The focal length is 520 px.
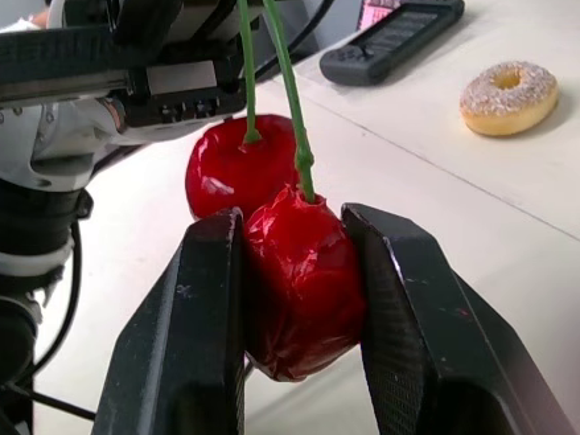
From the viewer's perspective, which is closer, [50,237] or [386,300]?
[386,300]

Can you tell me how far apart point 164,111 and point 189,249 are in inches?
2.84

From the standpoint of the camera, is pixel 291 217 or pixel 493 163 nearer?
pixel 291 217

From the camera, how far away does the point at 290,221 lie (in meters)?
0.08

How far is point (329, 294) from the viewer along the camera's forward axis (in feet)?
0.25

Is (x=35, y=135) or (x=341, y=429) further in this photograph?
(x=341, y=429)

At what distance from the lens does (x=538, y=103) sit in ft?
1.44

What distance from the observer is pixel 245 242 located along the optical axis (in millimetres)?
84

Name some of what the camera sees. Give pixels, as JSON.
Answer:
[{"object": "stem", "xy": [266, 9]}]

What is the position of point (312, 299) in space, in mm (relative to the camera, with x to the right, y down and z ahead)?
(3, 12, 76)

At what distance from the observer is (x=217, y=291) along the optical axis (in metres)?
0.07

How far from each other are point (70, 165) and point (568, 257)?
30.3cm

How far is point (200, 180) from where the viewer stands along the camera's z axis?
0.371 feet

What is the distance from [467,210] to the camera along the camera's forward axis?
405 millimetres

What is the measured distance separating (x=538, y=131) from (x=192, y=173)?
1.336 feet

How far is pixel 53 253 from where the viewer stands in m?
0.27

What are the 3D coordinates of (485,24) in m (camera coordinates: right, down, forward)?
(0.243, -0.240, 0.643)
